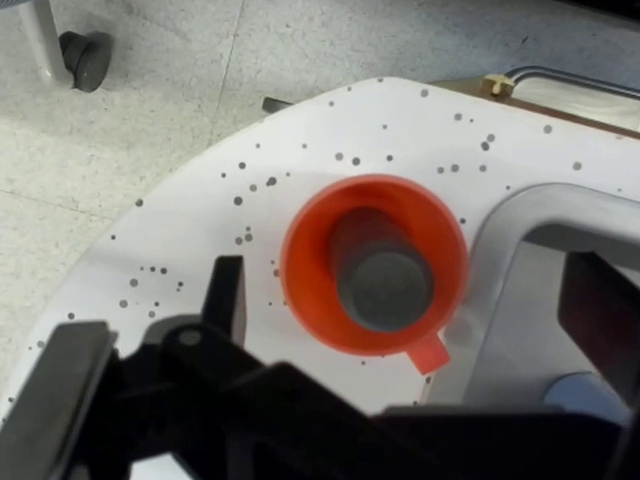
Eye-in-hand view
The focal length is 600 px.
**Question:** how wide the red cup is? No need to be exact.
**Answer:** Roughly 56 mm.

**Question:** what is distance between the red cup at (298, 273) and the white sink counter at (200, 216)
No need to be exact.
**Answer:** About 57 mm apart.

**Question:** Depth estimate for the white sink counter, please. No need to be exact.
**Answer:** About 221 mm from the camera.

